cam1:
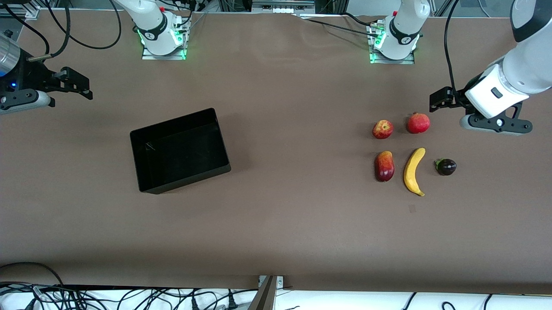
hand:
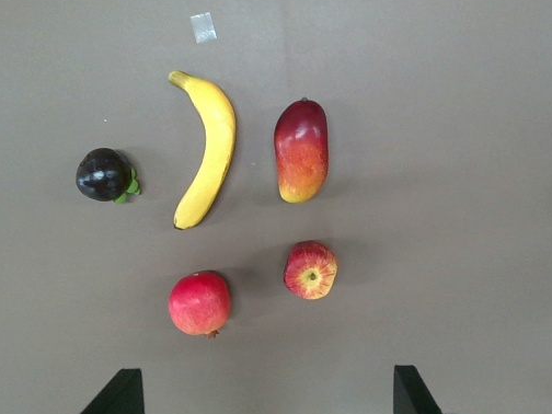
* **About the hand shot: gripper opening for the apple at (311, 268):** 6.2 cm.
